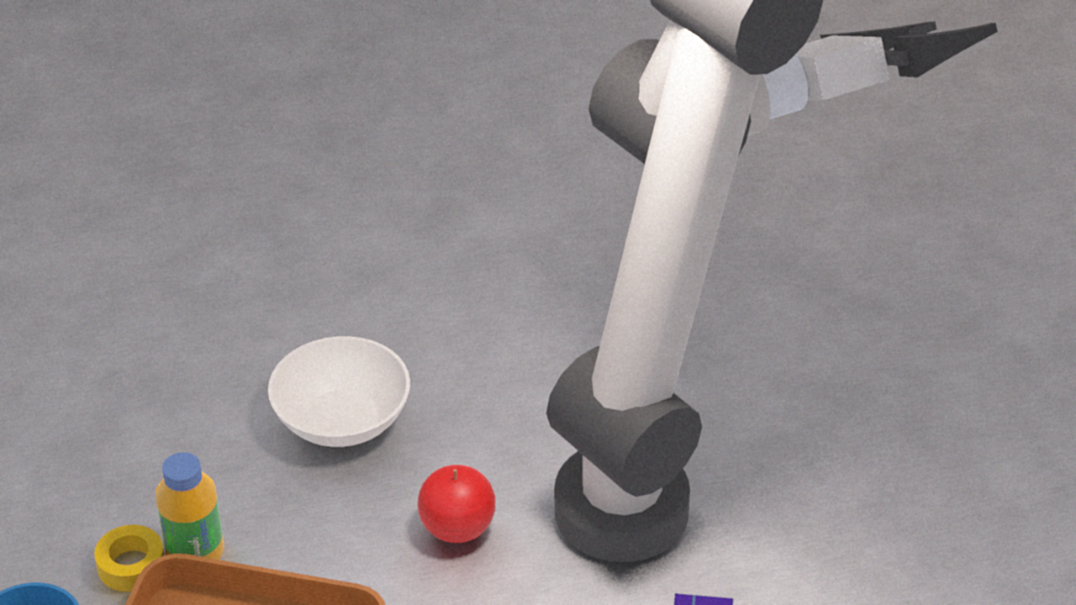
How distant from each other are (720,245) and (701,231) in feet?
1.49

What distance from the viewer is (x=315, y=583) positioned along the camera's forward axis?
186.3 cm

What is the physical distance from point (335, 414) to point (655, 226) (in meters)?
0.42

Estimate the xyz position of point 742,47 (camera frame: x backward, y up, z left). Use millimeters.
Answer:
(-1632, 176, -141)

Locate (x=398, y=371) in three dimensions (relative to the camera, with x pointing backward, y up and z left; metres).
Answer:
(-2.034, -0.060, 0.120)

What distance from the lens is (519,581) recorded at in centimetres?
190.4

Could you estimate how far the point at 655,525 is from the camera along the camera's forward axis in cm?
189.9

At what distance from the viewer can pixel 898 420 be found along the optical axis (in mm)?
2032

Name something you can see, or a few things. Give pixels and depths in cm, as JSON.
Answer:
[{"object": "bowl", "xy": [339, 390], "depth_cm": 205.7}]

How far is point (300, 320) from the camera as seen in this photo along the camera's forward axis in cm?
212.9

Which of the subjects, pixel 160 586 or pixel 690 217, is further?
pixel 160 586

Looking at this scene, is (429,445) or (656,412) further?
(429,445)

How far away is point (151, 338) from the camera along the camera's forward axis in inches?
83.20

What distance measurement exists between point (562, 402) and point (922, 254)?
48.1 centimetres

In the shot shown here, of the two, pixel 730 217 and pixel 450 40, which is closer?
pixel 730 217

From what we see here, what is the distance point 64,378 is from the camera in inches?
81.77

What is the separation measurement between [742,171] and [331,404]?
0.49 metres

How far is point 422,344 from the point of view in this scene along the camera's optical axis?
2.10 metres
